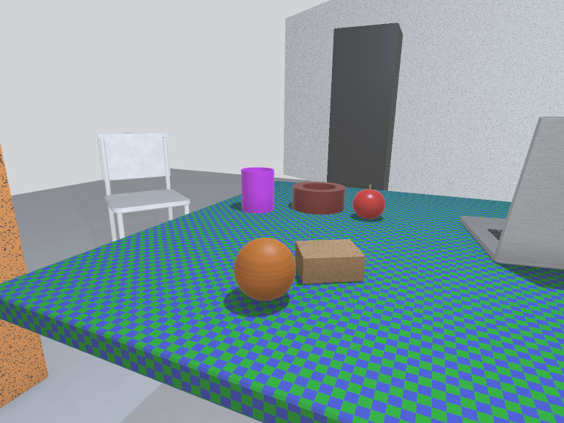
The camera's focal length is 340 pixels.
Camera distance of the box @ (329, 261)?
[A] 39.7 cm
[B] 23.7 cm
A
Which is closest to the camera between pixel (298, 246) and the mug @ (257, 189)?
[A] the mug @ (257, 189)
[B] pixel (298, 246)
B
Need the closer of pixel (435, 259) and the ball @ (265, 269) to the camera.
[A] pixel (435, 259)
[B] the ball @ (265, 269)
B
